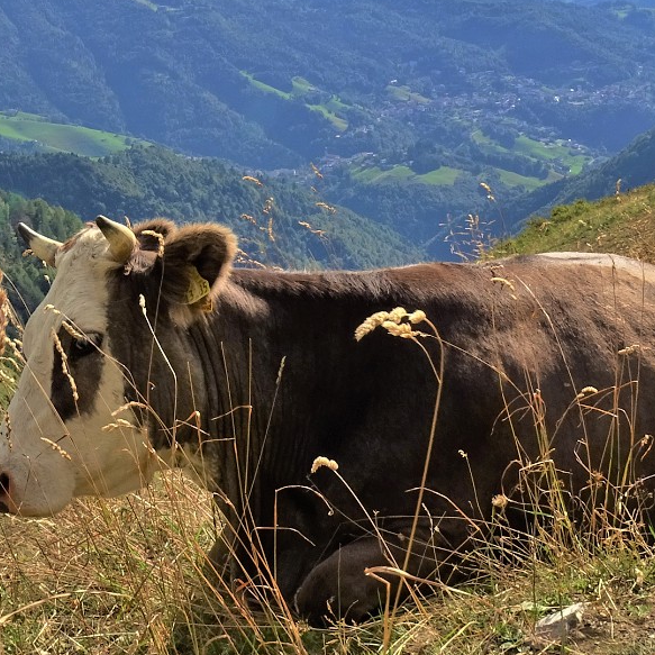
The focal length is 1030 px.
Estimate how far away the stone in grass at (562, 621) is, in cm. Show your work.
Endpoints: (534, 634), (585, 613)
Real size ≈ 20.0 cm
Apparent size = √((585 − 534)² + (634 − 613)²) = 55 px
Depth = focal length × real size ÷ apparent size = 1030 × 20.0 ÷ 55 = 374.5 cm
